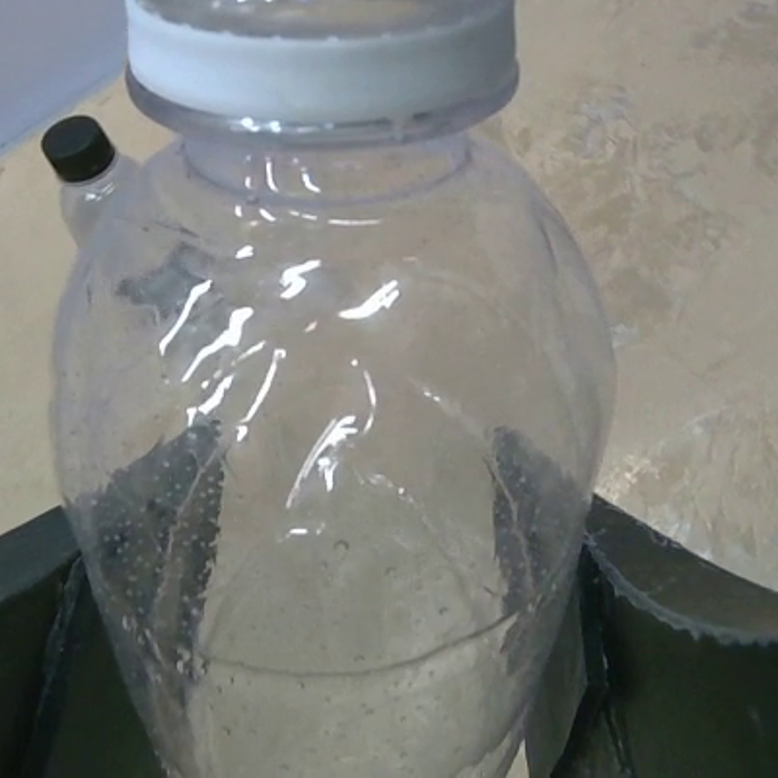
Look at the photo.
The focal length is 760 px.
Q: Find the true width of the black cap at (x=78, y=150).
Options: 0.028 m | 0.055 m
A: 0.028 m
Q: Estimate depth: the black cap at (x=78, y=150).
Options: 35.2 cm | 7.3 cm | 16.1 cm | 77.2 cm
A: 35.2 cm
